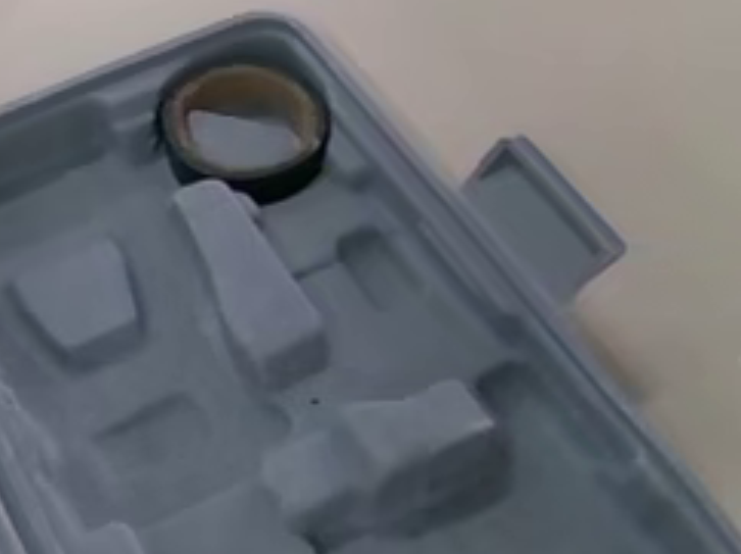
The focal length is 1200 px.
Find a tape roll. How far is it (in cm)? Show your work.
Position in the image: (243, 123)
Opposite edges: (158, 107), (327, 149)
Size in the image = √((327 - 158)² + (149 - 107)²) = 174 px
Physical size ≈ 4.5 cm
Distance from the camera = focal length × physical size / size in the image = 1200 × 4.5 / 174 = 31.0 cm
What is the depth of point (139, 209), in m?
0.300
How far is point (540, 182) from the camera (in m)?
0.269
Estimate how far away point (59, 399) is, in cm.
26.8
